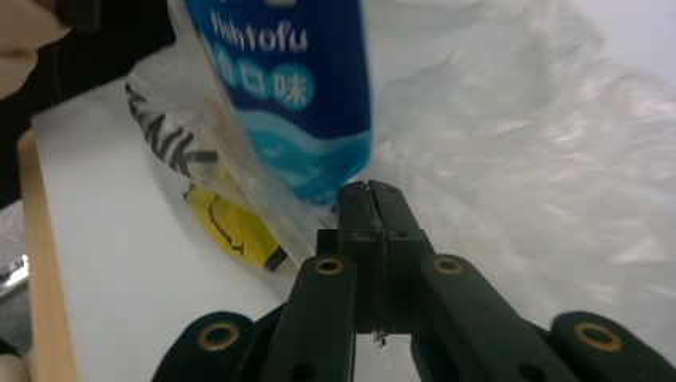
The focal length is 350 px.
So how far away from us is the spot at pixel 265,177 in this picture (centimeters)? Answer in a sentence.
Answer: The distance between the lens and the spot at pixel 265,177 is 15.6 cm.
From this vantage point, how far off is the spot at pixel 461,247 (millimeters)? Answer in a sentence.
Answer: Seen from the camera, the spot at pixel 461,247 lies at a depth of 175 mm.
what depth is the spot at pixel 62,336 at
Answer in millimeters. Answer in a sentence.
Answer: The range from the camera to the spot at pixel 62,336 is 183 mm.
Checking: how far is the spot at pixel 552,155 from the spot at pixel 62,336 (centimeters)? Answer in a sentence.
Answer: The real-world distance between the spot at pixel 552,155 and the spot at pixel 62,336 is approximately 28.9 cm.
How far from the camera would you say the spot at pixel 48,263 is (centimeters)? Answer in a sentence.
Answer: The spot at pixel 48,263 is at a depth of 21.3 cm.
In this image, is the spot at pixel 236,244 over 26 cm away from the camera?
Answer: no
